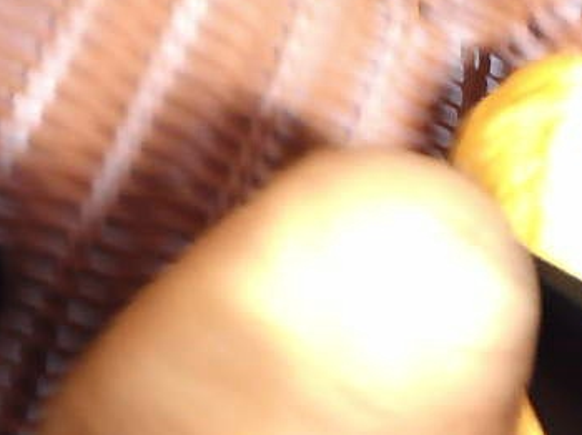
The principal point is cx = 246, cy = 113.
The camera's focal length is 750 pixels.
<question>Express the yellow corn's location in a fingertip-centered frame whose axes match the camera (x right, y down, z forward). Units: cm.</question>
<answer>(5.8, -1.8, 0.5)</answer>
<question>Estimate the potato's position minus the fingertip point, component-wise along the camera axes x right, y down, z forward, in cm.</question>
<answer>(1.0, 0.3, -4.7)</answer>
